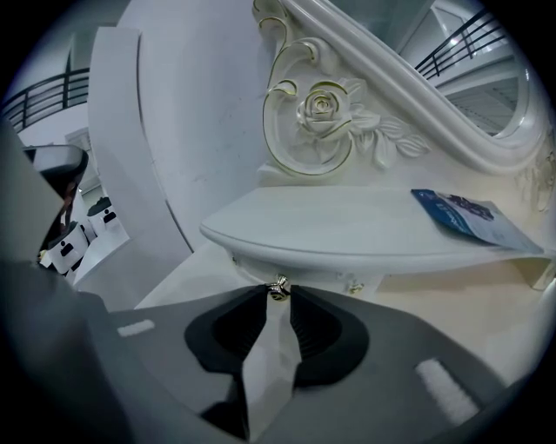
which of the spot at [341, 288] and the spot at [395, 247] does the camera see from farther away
The spot at [341, 288].
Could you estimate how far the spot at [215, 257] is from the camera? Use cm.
Around 22.1 cm.
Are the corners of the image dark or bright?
The corners of the image are dark.
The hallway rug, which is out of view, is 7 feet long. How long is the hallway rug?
7 feet
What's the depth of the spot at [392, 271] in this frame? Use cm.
Around 5.6 cm.
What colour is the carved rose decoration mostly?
The carved rose is mostly white, with some gold edging.
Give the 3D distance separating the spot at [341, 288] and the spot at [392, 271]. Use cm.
Around 6.6 cm.
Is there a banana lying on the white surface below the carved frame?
No, there is no banana on that surface.
